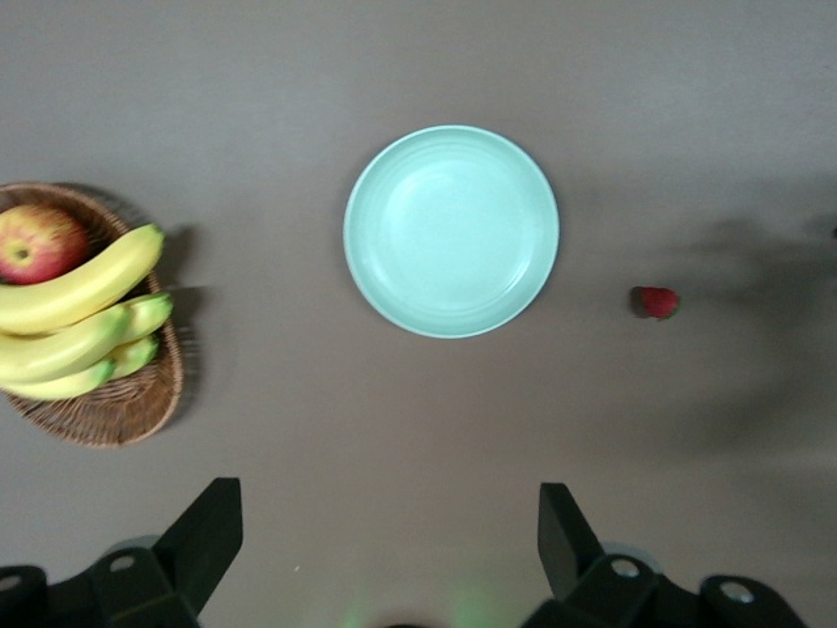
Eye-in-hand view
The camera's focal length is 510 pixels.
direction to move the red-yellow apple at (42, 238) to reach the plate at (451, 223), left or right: right
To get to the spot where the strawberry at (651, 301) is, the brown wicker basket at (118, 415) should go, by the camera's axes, 0.556 m to the right, 0.123 m up and 0.066 m back.
